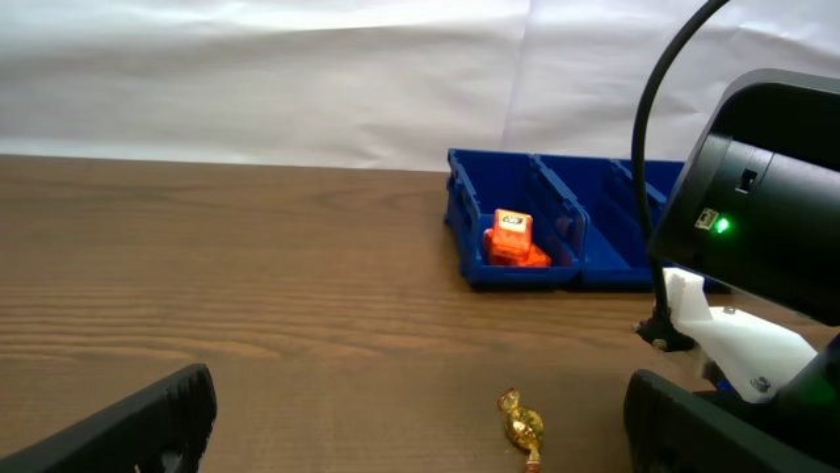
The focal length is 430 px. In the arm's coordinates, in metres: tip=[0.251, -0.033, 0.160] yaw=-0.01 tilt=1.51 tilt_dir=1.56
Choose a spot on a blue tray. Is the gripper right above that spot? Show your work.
Blue tray: pixel (579, 210)
Where the gripper would land: below the picture
Offset right in the picture ≈ 0.138 m
Offset up in the picture ≈ 0.278 m
Picture right, in the arm's axes = (cos(yaw), sin(yaw)) = (cos(-0.01), sin(-0.01)) = (1.000, -0.010)
Picture up, in the arm's axes = (-sin(yaw), cos(yaw)) = (0.010, 1.000)
Move = offset right · picture right + offset up · picture up = 0.138 · (1.000, -0.010) + 0.278 · (0.010, 1.000) = (0.141, 0.277) m
Target = tip + move = (0.251, -0.033) + (0.141, 0.277) = (0.392, 0.244) m
Length of the move = √(0.141² + 0.277²) = 0.311 m
Lined up (within 0.02 m)? 0.311 ≥ 0.02, so no
